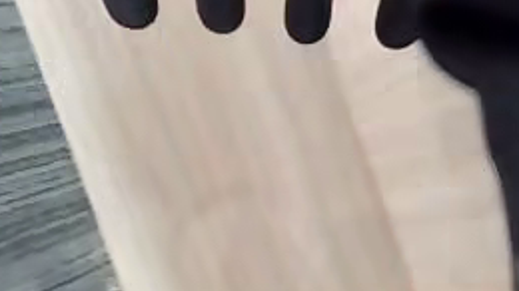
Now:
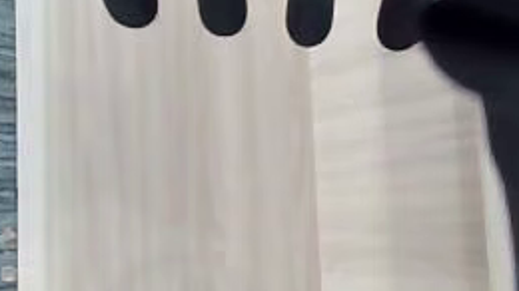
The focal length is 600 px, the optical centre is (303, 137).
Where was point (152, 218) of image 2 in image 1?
[222, 196]
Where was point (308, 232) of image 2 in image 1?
[360, 162]
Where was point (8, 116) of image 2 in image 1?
[60, 141]
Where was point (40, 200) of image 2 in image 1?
[118, 212]
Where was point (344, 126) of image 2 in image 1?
[367, 53]
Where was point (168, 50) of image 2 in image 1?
[183, 33]
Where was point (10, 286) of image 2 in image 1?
out of view
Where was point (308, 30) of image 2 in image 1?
on the gripper
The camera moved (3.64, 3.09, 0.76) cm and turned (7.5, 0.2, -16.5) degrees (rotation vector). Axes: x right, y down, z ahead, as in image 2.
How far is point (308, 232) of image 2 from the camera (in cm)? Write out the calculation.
In image 1: (360, 162)
Lens distortion: small
With the camera's turn undone = (360, 162) rotated by (-7.5, -0.2, 16.5) degrees = (338, 256)
Parallax in x = 338 - 308 = 30 px
Pixels from centre = 338 - 303 = 35 px
Depth = (focal length * move right - pixels from centre * move ahead) / parallax = (600 * 3.64 - 35 * 0.76) / 30 = (2184 - 26.6) / 30 = 2157.4 / 30 = 71.9 cm
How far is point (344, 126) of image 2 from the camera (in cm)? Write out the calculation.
In image 1: (367, 53)
Lens distortion: small
With the camera's turn undone = (367, 53) rotated by (-7.5, -0.2, 16.5) degrees = (374, 152)
Parallax in x = 374 - 344 = 30 px
Pixels from centre = 374 - 303 = 71 px
Depth = (focal length * move right - pixels from centre * move ahead) / parallax = (600 * 3.64 - 71 * 0.76) / 30 = (2184 - 53.96) / 30 = 2130.04 / 30 = 71.0 cm
